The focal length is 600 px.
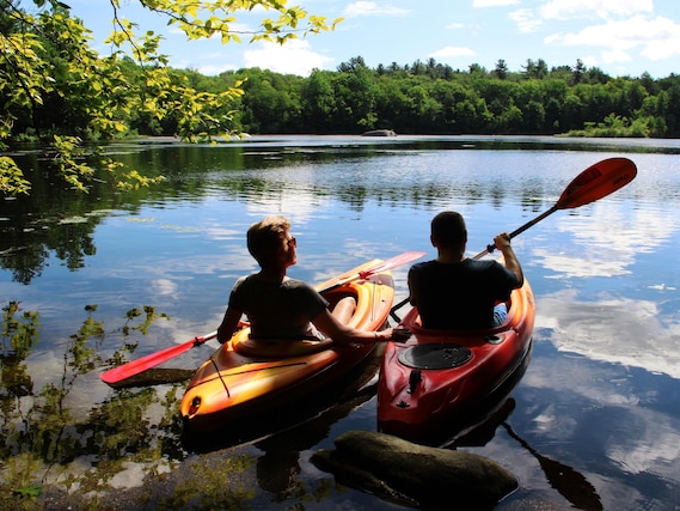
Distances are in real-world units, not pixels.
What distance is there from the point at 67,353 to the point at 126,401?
1.30m

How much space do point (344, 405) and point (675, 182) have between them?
787 inches

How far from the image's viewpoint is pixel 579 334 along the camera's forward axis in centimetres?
609

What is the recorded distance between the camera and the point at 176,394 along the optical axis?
469 centimetres

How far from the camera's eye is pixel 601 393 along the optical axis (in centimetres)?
480

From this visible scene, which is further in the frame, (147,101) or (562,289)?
(562,289)

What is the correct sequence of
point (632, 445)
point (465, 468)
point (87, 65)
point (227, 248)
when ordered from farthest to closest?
point (227, 248), point (87, 65), point (632, 445), point (465, 468)

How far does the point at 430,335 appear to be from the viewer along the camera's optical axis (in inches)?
180

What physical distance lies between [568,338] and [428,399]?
2.76 metres

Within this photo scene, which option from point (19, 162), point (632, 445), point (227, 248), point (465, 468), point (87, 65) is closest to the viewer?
point (465, 468)

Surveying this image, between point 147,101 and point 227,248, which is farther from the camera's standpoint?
point 227,248

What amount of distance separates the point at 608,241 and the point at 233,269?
6.69 metres

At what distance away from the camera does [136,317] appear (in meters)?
6.57

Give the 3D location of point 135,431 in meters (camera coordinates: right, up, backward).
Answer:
(-1.38, -1.19, -4.06)

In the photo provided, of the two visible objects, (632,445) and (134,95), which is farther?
(134,95)

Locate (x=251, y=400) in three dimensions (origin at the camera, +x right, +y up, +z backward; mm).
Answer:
(-581, -949, -3950)

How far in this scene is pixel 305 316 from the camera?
4221 mm

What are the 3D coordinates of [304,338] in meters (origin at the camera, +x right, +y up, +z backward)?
(-0.26, -0.60, -4.39)

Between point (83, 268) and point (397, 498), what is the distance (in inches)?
273

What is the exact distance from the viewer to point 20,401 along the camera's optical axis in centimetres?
446

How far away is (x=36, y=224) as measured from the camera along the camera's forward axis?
1237cm

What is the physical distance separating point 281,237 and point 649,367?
357 cm

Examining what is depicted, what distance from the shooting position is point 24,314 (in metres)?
6.61
